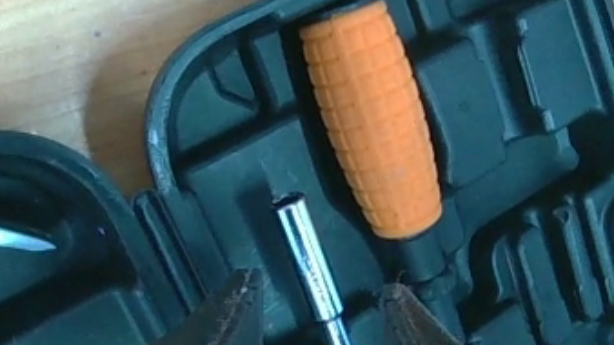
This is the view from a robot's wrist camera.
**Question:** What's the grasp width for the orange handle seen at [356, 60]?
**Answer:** 1.0in.

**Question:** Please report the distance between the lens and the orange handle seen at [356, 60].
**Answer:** 6.9in.

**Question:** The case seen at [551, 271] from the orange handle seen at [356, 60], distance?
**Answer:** 3.9in.

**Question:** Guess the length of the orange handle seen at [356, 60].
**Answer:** 2.4in.

